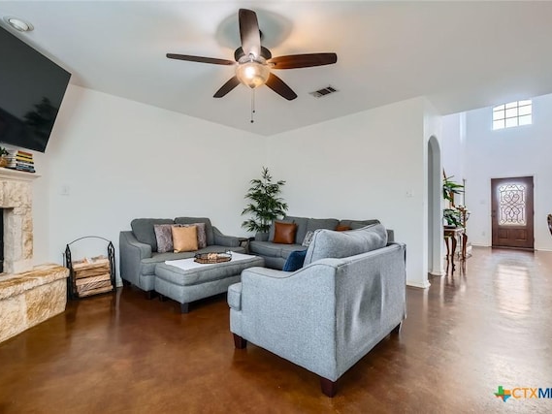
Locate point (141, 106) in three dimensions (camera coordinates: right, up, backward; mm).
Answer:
(-2017, 1504, -3958)

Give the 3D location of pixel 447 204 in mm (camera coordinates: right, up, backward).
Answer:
(3744, 64, -6048)

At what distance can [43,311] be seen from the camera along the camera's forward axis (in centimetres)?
249

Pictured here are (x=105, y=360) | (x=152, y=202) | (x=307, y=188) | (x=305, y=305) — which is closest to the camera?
(x=305, y=305)

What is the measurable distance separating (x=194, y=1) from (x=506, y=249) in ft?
29.7

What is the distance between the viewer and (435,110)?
427 cm

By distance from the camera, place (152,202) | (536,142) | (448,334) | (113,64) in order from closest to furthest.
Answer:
(448,334) → (113,64) → (152,202) → (536,142)

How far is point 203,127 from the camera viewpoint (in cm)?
476

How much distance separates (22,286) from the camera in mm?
2274

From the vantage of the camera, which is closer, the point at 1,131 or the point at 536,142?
the point at 1,131

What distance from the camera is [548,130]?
718 cm

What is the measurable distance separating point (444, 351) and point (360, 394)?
3.03 ft

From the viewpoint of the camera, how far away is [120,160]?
3.77 m

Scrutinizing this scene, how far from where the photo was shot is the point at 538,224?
286 inches

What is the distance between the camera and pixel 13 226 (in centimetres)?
258

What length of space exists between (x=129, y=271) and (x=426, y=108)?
461 cm

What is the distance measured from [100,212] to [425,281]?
456 cm

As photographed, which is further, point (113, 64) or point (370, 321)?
point (113, 64)

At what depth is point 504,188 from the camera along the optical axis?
25.9ft

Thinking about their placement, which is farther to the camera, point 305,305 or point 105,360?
point 105,360

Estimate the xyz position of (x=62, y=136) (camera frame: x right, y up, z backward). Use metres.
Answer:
(-2.66, 0.88, -3.27)

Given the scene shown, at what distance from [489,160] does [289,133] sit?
6440 mm

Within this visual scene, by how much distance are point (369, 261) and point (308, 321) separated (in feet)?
1.80
